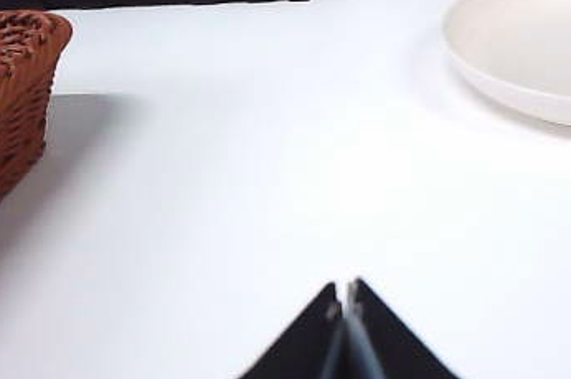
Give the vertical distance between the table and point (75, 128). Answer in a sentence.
It's 0 mm up.
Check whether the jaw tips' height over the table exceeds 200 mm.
nope
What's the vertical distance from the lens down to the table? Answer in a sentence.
It's 206 mm up.
